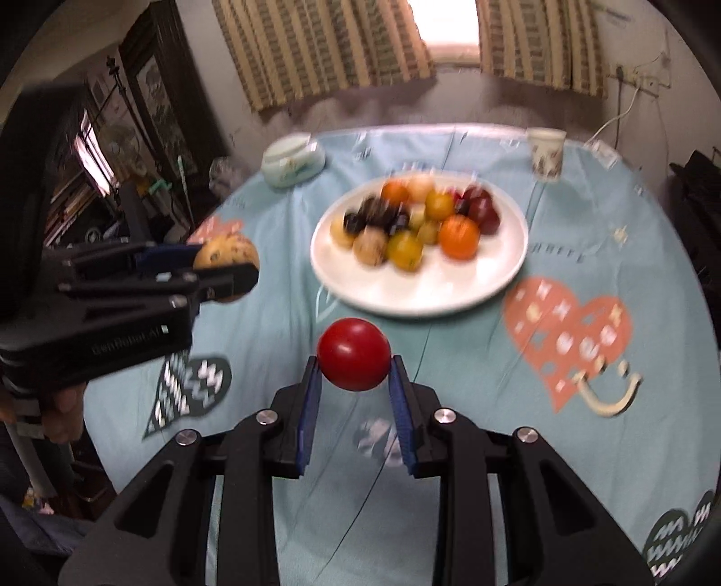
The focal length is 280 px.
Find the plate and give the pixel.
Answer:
[433,298]

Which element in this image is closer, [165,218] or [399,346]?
[399,346]

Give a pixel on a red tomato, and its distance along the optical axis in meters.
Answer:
(354, 354), 0.108 meters

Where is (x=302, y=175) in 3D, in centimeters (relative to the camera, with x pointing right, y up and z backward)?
(-10.7, 23.3, -50.2)

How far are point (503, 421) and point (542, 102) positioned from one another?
1.098m

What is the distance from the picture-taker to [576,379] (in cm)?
17.6

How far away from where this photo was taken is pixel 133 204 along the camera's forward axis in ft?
4.652

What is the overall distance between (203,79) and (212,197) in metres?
0.759

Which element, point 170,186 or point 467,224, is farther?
point 170,186

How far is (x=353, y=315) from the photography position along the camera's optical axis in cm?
28.0

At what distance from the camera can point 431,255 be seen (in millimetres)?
302

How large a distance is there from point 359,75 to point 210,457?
3.474 ft

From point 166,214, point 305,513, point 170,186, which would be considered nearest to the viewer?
point 305,513

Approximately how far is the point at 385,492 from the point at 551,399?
152 mm

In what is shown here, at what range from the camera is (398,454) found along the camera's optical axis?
187mm

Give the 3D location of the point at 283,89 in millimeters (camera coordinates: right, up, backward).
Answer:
(-322, 896, -934)

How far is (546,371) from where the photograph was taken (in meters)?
0.191

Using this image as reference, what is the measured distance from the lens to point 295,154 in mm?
477

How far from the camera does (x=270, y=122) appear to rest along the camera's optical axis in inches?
47.29
